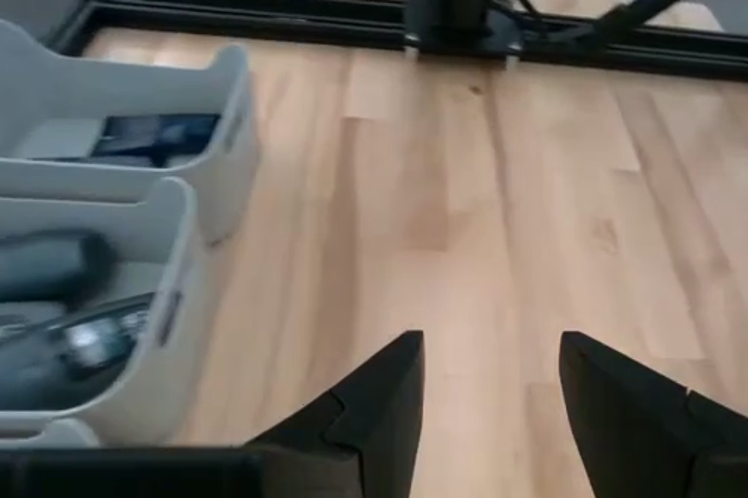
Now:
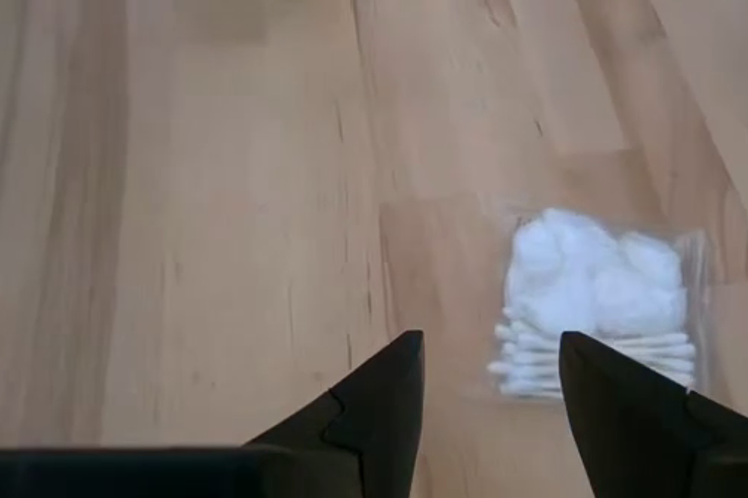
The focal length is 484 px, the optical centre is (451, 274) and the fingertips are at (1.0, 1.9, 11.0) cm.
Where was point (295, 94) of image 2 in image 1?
[468, 294]
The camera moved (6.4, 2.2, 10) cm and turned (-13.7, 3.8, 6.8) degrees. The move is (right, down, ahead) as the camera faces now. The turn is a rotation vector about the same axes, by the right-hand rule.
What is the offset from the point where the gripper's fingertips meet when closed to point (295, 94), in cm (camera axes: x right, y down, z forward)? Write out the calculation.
Same point in image 1: (468, 294)
Lens distortion: small
With the camera's turn undone = (468, 294) rotated by (13.7, -3.8, -6.8) degrees = (431, 177)
Shift in x = 431 − 295 = 136 px
Pixels from centre = 431 − 451 = -20 px
Depth = (focal length × move right − pixels from centre × move ahead) / shift = (484 × 6.4 − (-20) × 10) / 136 = (3097.6 − (-200)) / 136 = 3297.6 / 136 = 24.2 cm
Right of the camera = (x − centre x) × depth / focal length = (295 − 451) × 24.2 / 484 = -7.8 cm
Down from the camera = (y − centre y) × depth / focal length = (94 − 274) × 24.2 / 484 = -9.0 cm
Offset = (right, down, depth) − fingertips = (-7.8, -9.0, 24.2) − (1.0, 1.9, 11.0) = (-8.8, -10.9, 13.2) cm
Would closing now pinch that exact spot? no
